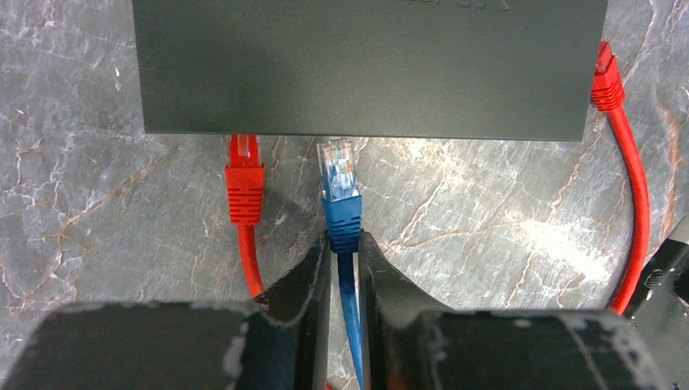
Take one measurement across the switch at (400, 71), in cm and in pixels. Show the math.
True span ≈ 14.5 cm
Endpoints: (139, 71), (593, 71)
Span in pixels = 593 − 139 = 454 px
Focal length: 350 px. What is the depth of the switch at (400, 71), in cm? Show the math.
Distance = focal length × true span / span in pixels = 350 × 14.5 / 454 = 11.2 cm
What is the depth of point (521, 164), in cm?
16.5
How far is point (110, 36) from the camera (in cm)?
11.9
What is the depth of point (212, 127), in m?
0.108
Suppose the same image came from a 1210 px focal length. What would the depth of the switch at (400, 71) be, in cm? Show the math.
Distance = focal length × true span / span in pixels = 1210 × 14.5 / 454 = 38.6 cm
